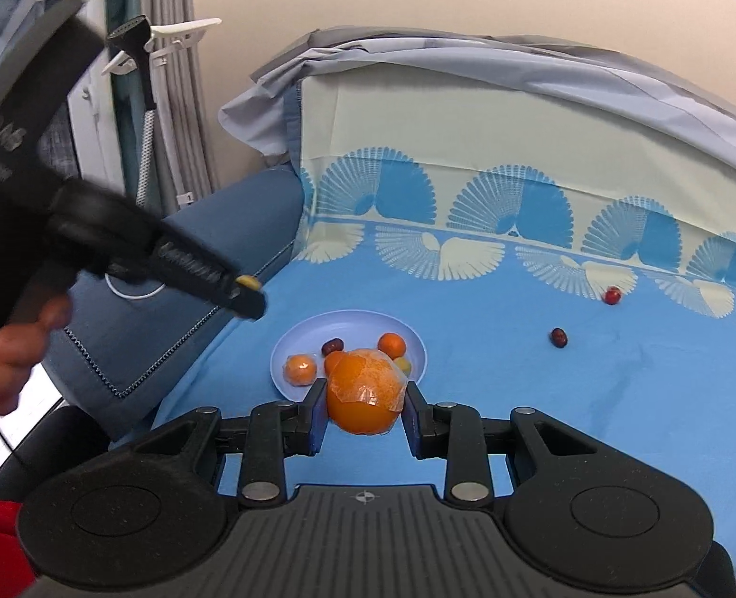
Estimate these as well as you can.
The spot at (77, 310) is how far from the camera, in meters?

Estimated at 0.320 m.

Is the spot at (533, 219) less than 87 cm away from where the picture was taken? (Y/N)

Y

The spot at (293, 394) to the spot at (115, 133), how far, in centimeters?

Just about 98.6 cm.

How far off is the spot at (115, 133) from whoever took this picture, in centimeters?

The depth is 78.1 cm.

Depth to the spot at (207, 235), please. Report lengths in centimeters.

The camera is 52.4 cm from the spot at (207, 235).

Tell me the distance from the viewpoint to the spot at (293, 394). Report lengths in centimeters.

I'd say 41.1 cm.

